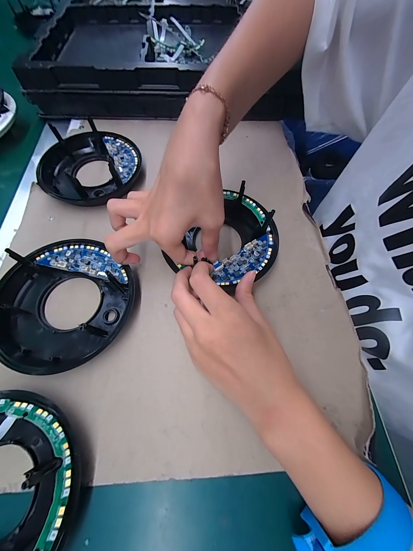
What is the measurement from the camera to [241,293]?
189 mm

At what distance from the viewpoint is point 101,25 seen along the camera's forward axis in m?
0.389

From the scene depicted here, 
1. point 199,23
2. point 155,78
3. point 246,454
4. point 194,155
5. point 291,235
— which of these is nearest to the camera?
point 194,155

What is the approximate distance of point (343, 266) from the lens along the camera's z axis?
229 millimetres

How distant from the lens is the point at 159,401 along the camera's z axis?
0.174 meters

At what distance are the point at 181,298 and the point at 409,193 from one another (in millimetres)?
207

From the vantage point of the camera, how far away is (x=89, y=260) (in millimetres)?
213

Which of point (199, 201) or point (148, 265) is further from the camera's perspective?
point (148, 265)

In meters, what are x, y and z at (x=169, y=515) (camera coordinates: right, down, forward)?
(-0.026, 0.172, 0.145)

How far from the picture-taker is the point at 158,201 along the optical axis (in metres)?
0.153

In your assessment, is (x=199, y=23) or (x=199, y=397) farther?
(x=199, y=23)

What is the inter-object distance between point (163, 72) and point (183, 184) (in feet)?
0.912

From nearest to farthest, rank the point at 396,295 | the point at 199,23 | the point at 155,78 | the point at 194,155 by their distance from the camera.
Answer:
the point at 194,155 → the point at 396,295 → the point at 155,78 → the point at 199,23

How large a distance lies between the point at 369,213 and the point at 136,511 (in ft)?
1.059

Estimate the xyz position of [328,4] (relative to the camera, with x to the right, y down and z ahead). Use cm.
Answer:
(9.9, -22.1, 16.5)

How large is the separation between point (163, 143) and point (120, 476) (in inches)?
15.00

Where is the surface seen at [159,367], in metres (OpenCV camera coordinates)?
(-0.043, 0.084, 0.184)

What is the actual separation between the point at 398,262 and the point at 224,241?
6.53 inches

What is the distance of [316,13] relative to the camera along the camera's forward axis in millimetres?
168

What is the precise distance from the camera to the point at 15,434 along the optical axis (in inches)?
6.16

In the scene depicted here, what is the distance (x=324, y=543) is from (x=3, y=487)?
219 millimetres

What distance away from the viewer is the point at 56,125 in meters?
0.334

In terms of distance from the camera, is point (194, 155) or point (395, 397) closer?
point (194, 155)
